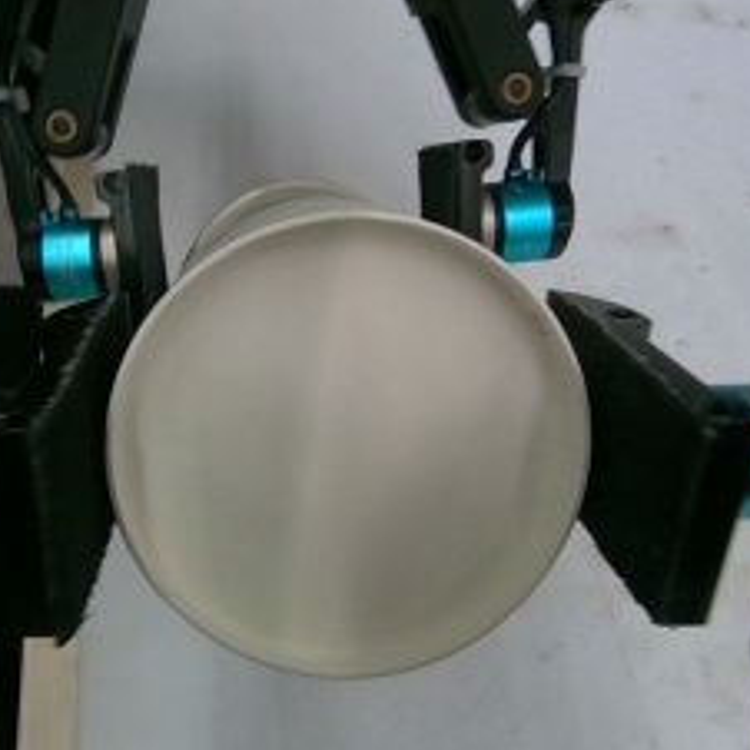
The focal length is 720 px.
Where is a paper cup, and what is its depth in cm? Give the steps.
Pixel: (350, 443)
Edge pixels: (138, 338), (560, 549)
Size in pixels = sqrt((560 - 138)^2 + (549 - 338)^2) = 472 px
Real size ≈ 5.6 cm
Depth = focal length * real size / size in pixels = 720 * 5.6 / 472 = 8.5 cm
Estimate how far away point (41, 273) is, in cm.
11.8
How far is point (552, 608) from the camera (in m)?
0.195
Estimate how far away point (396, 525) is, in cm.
8.6
